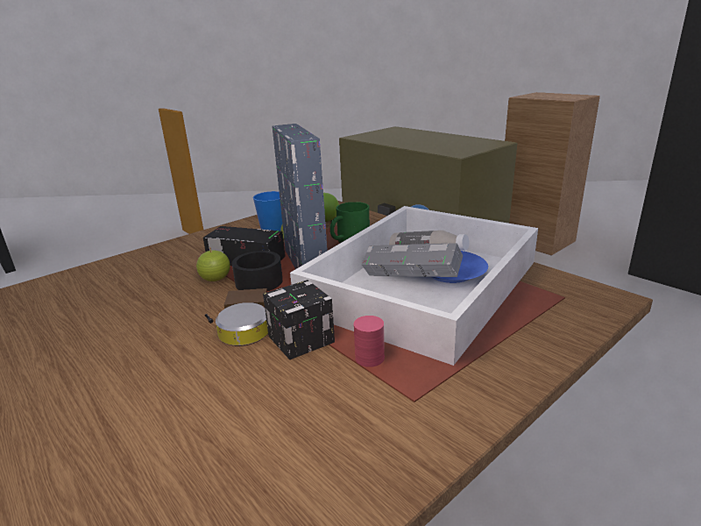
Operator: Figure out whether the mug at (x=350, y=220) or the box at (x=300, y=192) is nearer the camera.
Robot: The box.
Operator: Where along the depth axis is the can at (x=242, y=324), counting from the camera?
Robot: 75.6 cm.
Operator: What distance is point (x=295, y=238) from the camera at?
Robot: 93.8 cm.
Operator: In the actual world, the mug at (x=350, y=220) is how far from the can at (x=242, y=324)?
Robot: 41.5 cm.
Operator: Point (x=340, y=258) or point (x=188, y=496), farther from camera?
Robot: Point (x=340, y=258).
